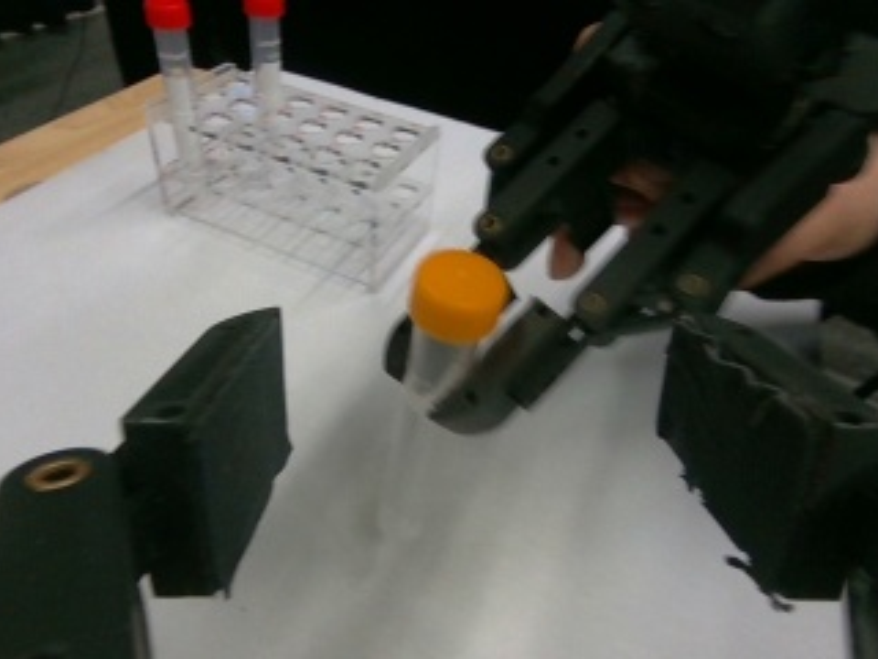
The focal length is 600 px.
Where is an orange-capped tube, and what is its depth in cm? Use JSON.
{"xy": [456, 300], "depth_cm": 12.9}
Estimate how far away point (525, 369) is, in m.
0.150
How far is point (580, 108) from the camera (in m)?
0.176
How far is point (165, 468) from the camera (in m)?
0.071
